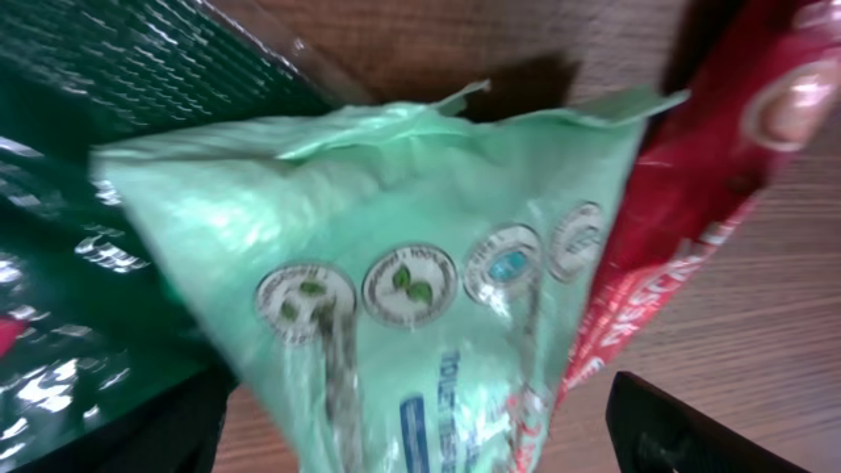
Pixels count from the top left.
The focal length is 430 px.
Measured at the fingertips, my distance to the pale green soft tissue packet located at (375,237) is 4 centimeters.
